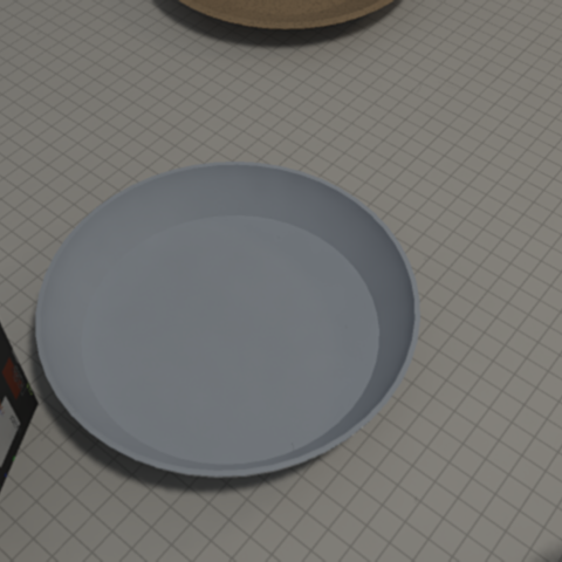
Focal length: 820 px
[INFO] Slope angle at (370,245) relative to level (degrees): 60
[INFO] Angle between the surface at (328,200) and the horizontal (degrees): 64
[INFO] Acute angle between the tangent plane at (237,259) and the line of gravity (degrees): 90
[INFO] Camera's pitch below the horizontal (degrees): 53
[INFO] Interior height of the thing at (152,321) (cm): 2.0
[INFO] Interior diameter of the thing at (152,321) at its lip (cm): 14.0
